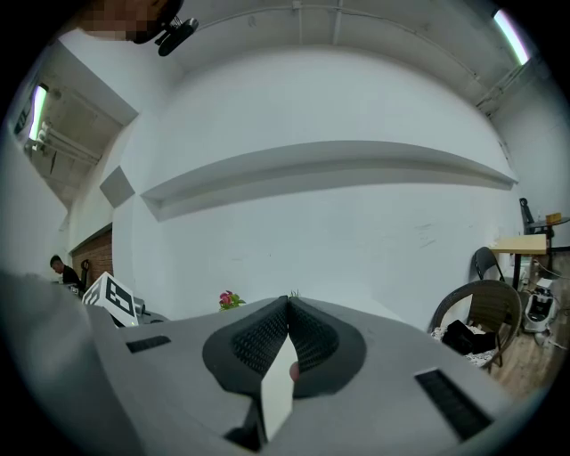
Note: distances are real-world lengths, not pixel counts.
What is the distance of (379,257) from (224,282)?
2.606 ft

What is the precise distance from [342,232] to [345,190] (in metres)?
0.213

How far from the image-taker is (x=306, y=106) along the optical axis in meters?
0.542

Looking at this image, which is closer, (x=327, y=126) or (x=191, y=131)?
(x=327, y=126)

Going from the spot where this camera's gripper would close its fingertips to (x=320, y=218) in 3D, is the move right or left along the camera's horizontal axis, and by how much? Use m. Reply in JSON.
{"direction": "right", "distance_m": 0.164}

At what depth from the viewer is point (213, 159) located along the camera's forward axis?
0.541 m

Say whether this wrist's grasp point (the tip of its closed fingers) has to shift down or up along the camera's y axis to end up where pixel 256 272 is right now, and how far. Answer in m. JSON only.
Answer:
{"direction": "down", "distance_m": 0.156}

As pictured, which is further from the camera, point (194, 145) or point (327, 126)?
point (194, 145)

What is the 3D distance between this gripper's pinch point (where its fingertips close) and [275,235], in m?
0.533

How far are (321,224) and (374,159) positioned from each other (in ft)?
1.636

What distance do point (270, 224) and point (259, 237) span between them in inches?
3.14

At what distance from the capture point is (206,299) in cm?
63.5

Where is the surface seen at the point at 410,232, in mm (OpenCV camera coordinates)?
(664, 16, 578)

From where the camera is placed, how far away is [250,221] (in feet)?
2.144

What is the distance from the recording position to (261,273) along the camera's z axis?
62.4cm

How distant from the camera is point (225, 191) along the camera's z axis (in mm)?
683

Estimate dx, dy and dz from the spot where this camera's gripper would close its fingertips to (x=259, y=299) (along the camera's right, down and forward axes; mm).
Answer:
(-128, 295, 506)

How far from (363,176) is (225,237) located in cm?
79.0

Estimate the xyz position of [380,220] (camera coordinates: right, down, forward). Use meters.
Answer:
(0.473, -0.044, 0.600)

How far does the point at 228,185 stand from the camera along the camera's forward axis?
2.246 ft

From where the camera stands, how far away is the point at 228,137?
21.74 inches

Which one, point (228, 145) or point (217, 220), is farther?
point (217, 220)

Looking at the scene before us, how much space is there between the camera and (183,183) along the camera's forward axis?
631 millimetres

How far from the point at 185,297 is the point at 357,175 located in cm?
120.2

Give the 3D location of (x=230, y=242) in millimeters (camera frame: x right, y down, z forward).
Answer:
(-289, 69, 652)
